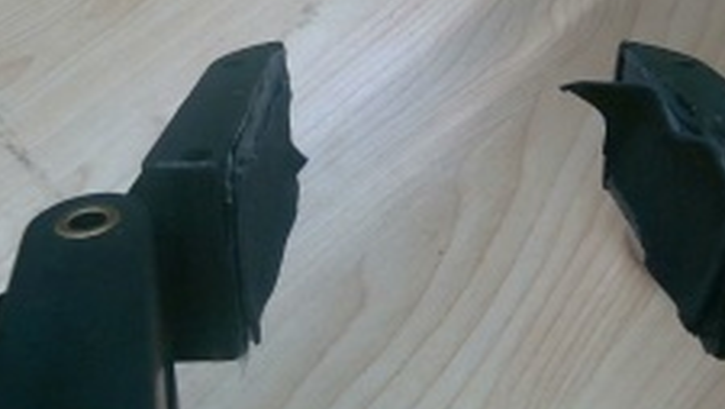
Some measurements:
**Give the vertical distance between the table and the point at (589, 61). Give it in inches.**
0

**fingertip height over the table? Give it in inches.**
6

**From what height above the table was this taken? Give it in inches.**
10

